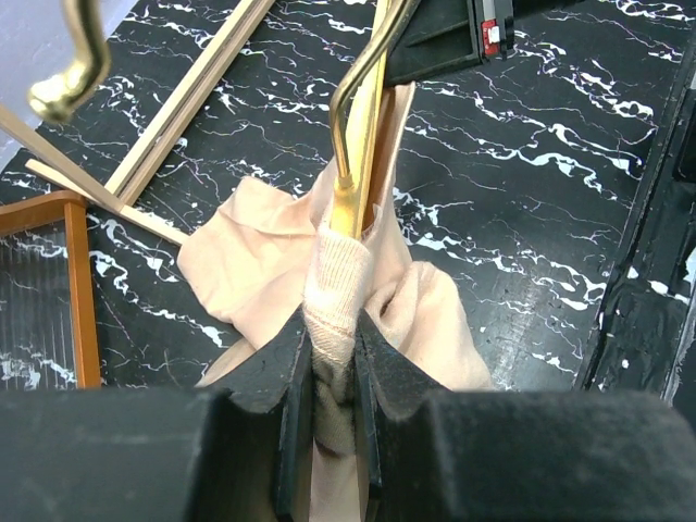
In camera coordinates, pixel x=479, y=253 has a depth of 17.9 in.
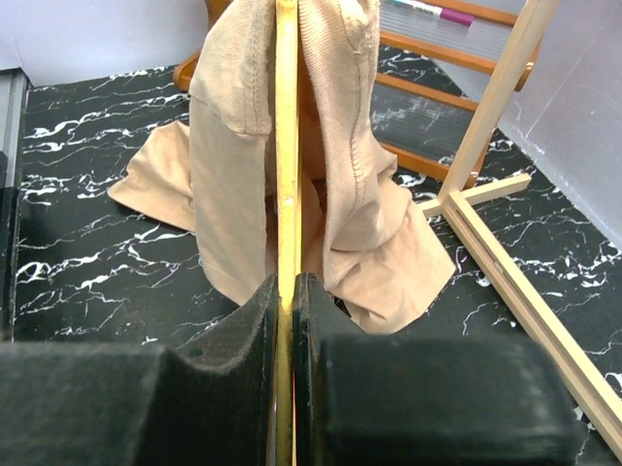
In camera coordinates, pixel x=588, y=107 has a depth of 19.6 in.
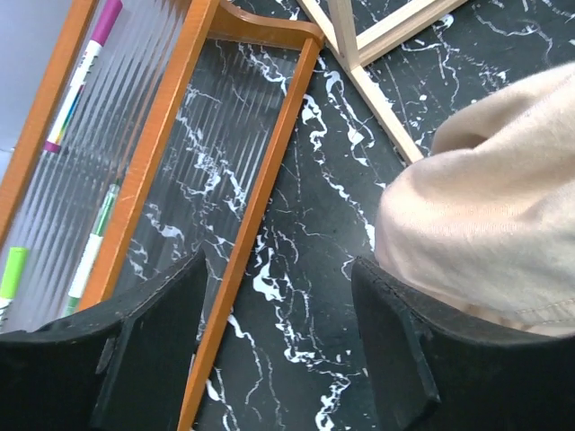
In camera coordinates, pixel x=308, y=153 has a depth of 15.6 in.
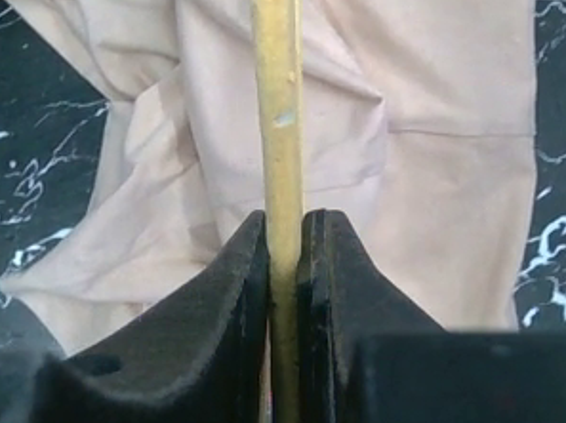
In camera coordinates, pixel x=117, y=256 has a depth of 15.0 in.
